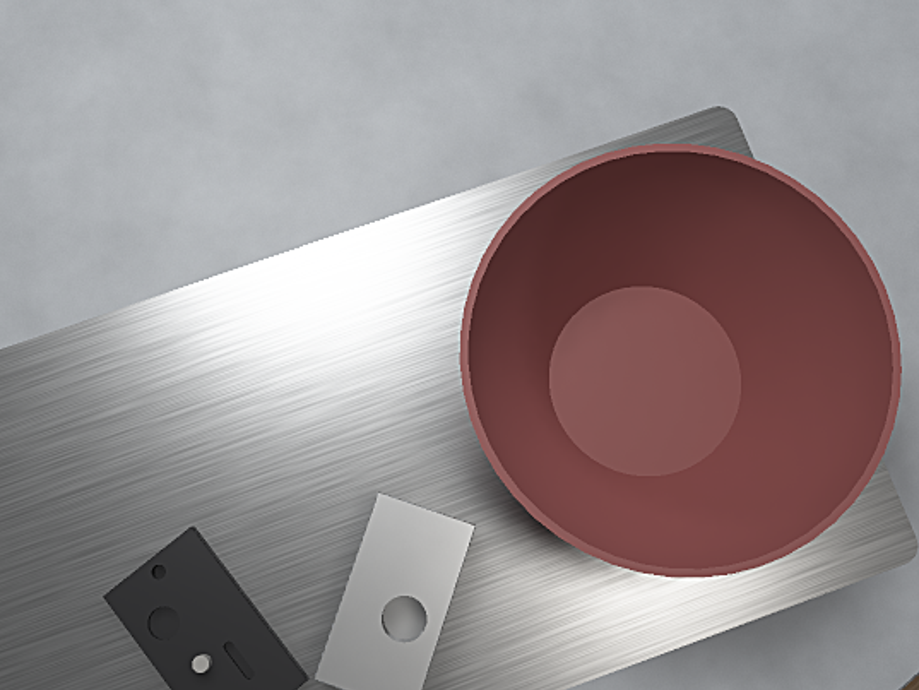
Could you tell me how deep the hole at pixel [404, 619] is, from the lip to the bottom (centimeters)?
Around 2.4 centimetres.

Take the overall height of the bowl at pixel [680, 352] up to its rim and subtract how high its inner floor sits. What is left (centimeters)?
Around 9.5 centimetres.

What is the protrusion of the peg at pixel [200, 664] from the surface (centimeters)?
Around 0.9 centimetres.

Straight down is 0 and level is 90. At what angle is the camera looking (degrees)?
Around 11 degrees.

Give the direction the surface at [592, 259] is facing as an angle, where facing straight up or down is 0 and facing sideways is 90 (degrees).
Around 56 degrees.

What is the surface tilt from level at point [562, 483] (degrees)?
Around 58 degrees.

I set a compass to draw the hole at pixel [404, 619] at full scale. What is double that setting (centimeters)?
Around 2.6 centimetres.

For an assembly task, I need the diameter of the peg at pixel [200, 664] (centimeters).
Around 1.0 centimetres.

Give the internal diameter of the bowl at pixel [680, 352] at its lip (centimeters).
Around 22.5 centimetres.

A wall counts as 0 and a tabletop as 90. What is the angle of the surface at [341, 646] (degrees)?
Around 90 degrees.

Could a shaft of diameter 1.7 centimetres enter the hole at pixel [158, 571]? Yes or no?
No.

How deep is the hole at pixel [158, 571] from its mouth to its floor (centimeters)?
Around 0.7 centimetres.

